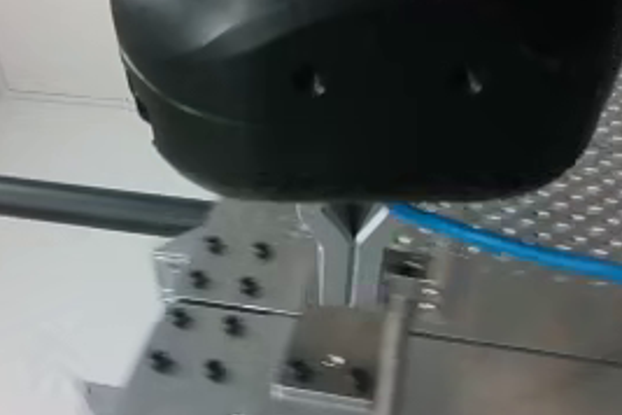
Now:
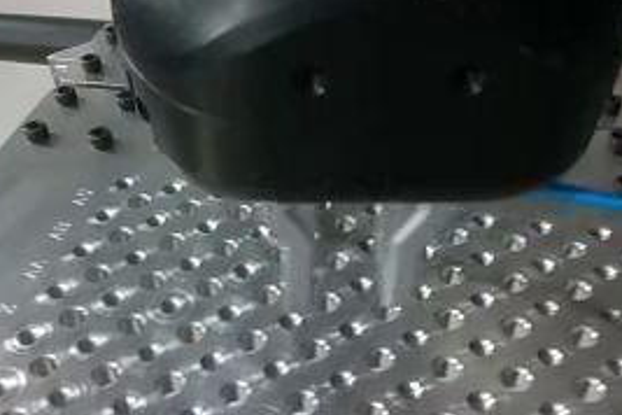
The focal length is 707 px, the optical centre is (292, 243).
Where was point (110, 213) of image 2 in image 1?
out of view
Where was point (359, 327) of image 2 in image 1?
out of view
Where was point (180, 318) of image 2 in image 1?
out of view
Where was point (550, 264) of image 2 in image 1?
out of view
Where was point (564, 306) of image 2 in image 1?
out of view
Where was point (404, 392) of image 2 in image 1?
out of view
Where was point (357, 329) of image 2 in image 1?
out of view
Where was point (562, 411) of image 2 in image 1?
out of view
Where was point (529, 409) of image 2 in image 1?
out of view
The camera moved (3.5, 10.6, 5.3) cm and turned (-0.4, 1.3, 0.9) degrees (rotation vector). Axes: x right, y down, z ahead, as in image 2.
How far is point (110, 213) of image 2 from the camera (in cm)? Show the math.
Match in image 1: out of view, so can't triangulate
Depth ~ 27.0 cm
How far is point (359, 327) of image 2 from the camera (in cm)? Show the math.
Match in image 1: out of view, so can't triangulate
Depth ~ 22.4 cm
